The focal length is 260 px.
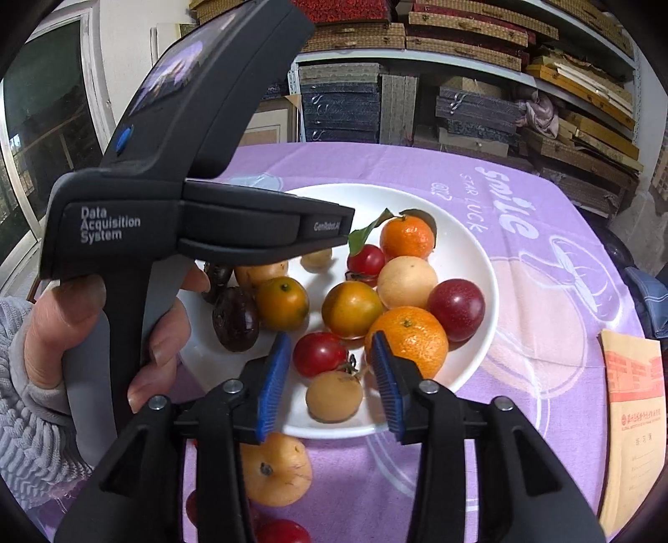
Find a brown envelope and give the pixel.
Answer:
(635, 422)

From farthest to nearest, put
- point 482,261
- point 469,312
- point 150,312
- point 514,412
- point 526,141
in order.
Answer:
point 526,141
point 482,261
point 469,312
point 150,312
point 514,412

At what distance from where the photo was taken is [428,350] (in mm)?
122

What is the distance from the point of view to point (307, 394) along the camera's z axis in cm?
12.8

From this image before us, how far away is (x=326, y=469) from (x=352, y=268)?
0.472 ft

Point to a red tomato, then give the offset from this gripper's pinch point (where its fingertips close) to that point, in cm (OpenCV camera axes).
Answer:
[320,353], offset (-0.7, 0.7, 0.8)

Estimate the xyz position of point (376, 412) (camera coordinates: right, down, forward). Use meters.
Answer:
(0.024, 0.071, 0.118)

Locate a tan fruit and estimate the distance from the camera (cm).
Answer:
(334, 395), 12.0 cm

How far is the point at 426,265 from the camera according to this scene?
176mm

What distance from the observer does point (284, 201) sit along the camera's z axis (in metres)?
0.073

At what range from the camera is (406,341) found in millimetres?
125

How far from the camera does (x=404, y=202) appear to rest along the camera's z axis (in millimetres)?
254

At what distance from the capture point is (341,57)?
855mm

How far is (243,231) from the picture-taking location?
6.8 centimetres

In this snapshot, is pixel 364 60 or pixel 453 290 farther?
pixel 364 60

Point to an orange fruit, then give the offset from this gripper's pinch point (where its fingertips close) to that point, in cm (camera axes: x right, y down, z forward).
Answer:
[278,470], offset (-2.6, 5.9, -3.2)

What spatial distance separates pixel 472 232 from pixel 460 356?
0.622ft

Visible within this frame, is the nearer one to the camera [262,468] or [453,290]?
[262,468]

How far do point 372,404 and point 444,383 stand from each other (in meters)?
0.041

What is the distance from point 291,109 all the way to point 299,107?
1.81 inches

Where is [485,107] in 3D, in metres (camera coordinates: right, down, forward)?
(0.702, -0.754, 0.810)
